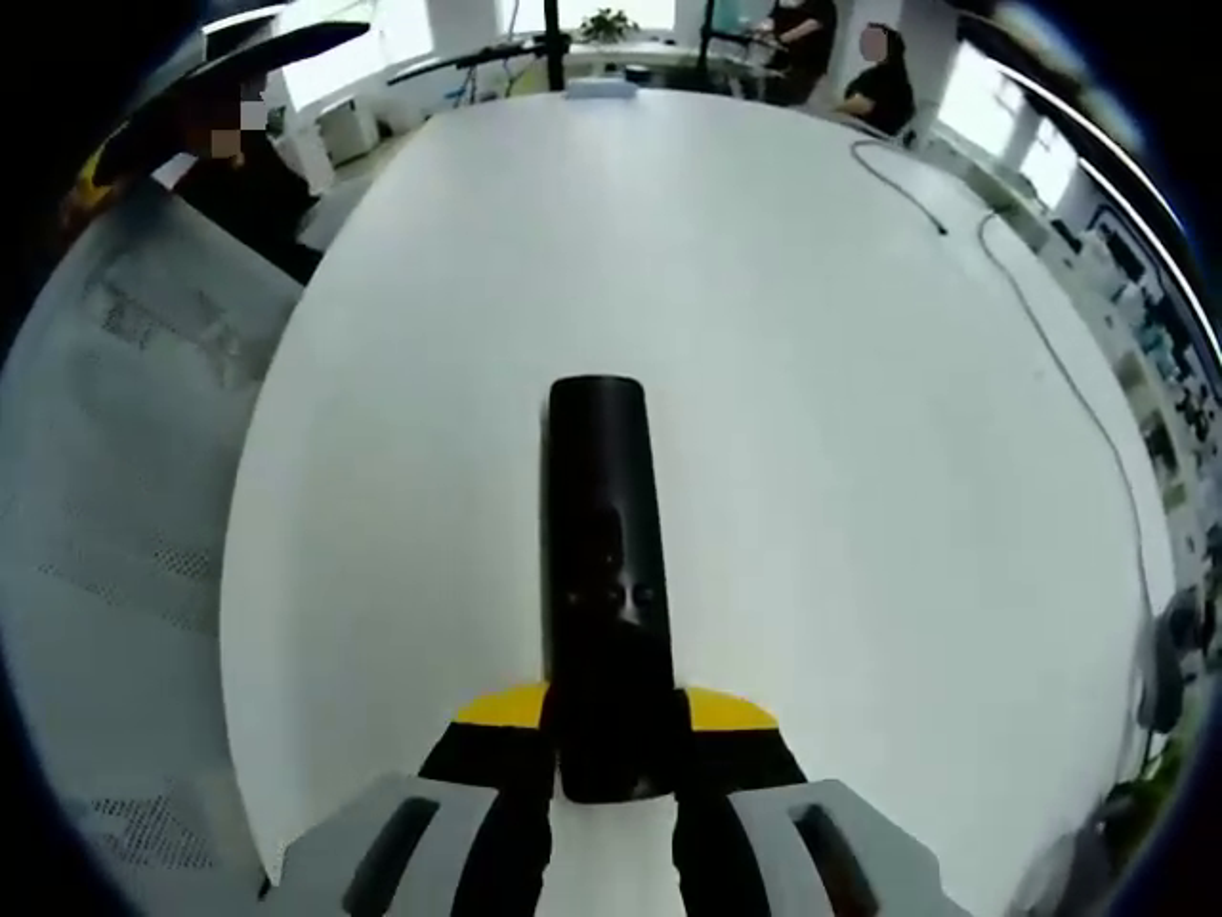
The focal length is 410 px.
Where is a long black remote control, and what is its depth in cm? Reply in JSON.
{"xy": [613, 673], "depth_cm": 10.8}
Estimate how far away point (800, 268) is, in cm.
20.8
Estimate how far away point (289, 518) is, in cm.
14.6
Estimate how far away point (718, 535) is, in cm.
14.5
